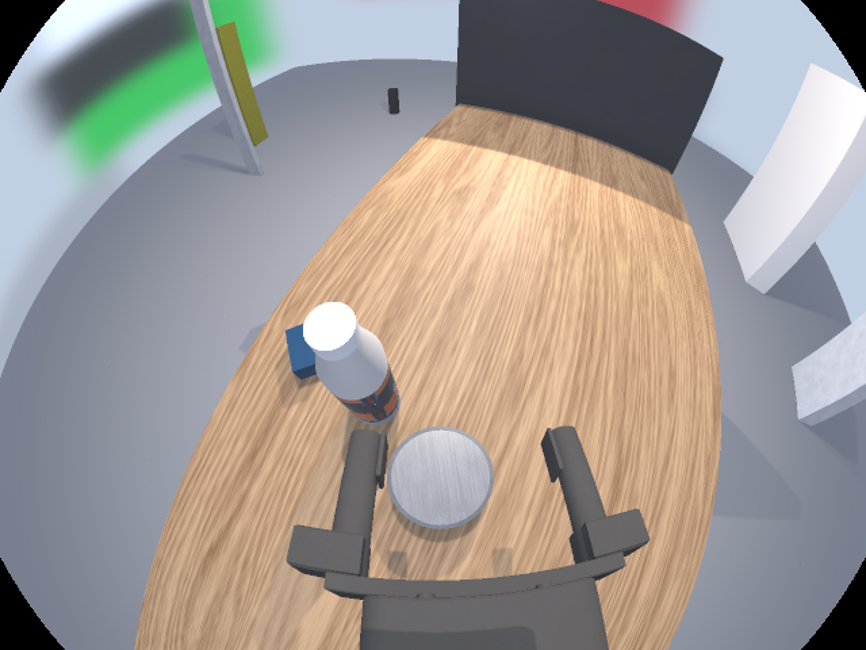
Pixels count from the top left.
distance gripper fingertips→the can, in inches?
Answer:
4.6 in
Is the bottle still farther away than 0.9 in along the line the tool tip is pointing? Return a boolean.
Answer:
True
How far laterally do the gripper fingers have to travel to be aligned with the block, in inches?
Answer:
5.7 in to the left
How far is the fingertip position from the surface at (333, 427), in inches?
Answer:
7.4 in
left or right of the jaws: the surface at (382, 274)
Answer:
Left
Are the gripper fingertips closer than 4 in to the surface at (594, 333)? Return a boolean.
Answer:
False
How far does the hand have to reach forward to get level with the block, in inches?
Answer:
5.7 in
